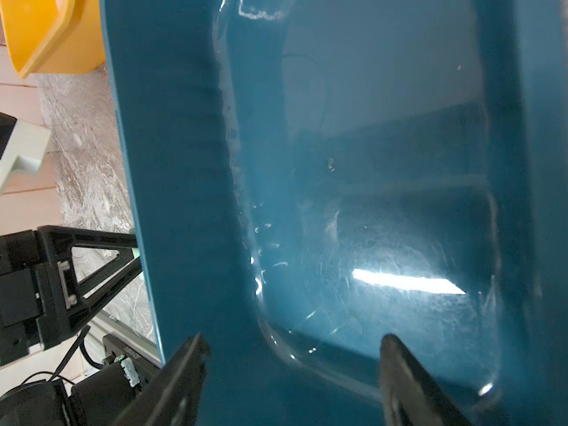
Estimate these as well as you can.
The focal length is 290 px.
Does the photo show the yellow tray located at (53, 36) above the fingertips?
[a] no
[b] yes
b
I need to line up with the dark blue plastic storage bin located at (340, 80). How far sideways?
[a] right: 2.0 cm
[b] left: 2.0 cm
a
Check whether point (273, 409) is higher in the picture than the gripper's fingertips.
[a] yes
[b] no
b
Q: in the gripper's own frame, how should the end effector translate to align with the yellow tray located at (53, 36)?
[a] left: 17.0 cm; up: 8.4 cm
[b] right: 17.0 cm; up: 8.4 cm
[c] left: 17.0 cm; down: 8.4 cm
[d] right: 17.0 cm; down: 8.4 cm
a
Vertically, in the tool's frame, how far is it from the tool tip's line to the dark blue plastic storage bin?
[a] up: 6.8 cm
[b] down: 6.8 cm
a
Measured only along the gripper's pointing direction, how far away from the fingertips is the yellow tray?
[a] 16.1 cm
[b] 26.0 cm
a
